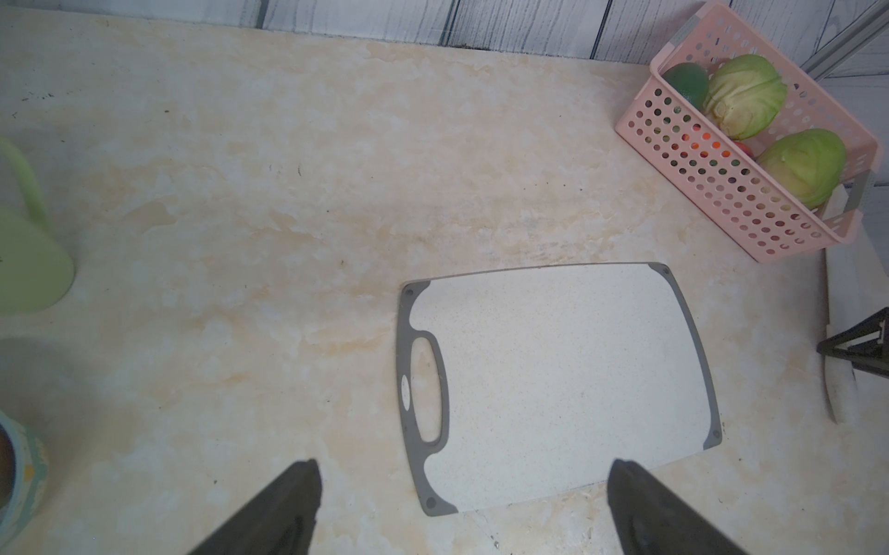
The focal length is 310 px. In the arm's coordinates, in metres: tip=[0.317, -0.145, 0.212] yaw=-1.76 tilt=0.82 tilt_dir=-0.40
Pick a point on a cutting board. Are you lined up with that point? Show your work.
Cutting board: pixel (575, 380)
Where the gripper would land if lowered vertically: (404, 420)
Offset right in the image ≈ 0.170 m
Offset up in the image ≈ 0.033 m
Image right, in the arm's axes = (cos(yaw), sin(yaw)) = (cos(-1.76), sin(-1.76)) = (-0.188, -0.982)
Image up, in the arm's axes = (-sin(yaw), cos(yaw)) = (0.982, -0.188)
Move = offset right * image right + offset up * image up = 0.170 * (-0.188, -0.982) + 0.033 * (0.982, -0.188) = (0.000, -0.173) m
New position = tip + move = (0.317, -0.145) + (0.000, -0.173) = (0.317, -0.318) m
Length of the move = sqrt(0.000^2 + (-0.173)^2) = 0.173 m
Lined up (within 0.02 m)? 0.173 >= 0.02, so no
